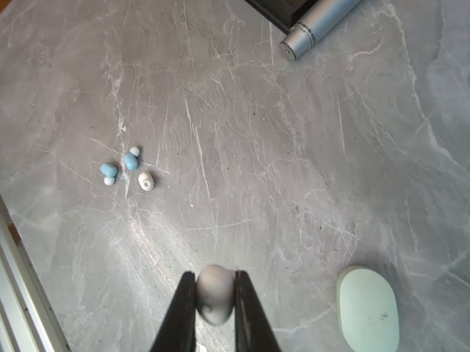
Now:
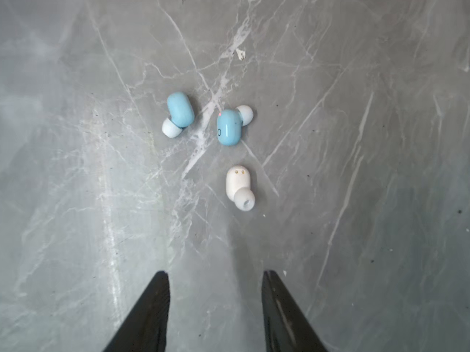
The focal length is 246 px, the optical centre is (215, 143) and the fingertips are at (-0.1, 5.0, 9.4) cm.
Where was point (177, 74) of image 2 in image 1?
[103, 157]
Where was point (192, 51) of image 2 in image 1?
[105, 144]
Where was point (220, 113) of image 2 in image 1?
[123, 158]
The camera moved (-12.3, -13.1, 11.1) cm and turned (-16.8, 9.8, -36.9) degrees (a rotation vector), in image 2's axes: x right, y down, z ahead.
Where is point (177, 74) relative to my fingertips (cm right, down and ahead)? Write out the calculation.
Same point in image 1: (103, 157)
Lens distortion: small
Without the rotation = (103, 157) rotated by (16.8, -9.8, 36.9) degrees = (81, -13)
Disparity in x = 81 - 177 = -96 px
Pixels from centre = 81 - 215 = -134 px
Depth = (focal length × move right - pixels from centre × move ahead) / disparity = (246 × (-12.3) - (-134) × 11.1) / (-96) = (-3025.8 - (-1487.4)) / (-96) = -1538.4 / (-96) = 16.0 cm
Right of the camera ≈ -2.5 cm
Down from the camera ≈ -4.2 cm
From the fingertips = (right, down, depth) - fingertips = (-2.5, -4.2, 16.0) - (-0.1, 5.0, 9.4) = (-2.4, -9.2, 6.6) cm
Would the fingertips close on that exact spot? no
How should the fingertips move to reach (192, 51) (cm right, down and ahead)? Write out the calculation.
Same point in image 1: (105, 144)
Lens distortion: small
Without the rotation = (105, 144) rotated by (16.8, -9.8, 36.9) degrees = (91, -25)
Disparity in x = 91 - 192 = -101 px
Pixels from centre = 91 - 215 = -124 px
Depth = (focal length × move right - pixels from centre × move ahead) / disparity = (246 × (-12.3) - (-124) × 11.1) / (-101) = (-3025.8 - (-1376.4)) / (-101) = -1649.4 / (-101) = 16.3 cm
Right of the camera ≈ -1.6 cm
Down from the camera ≈ -5.7 cm
From the fingertips = (right, down, depth) - fingertips = (-1.6, -5.7, 16.3) - (-0.1, 5.0, 9.4) = (-1.5, -10.7, 6.9) cm
Would the fingertips close on that exact spot? no
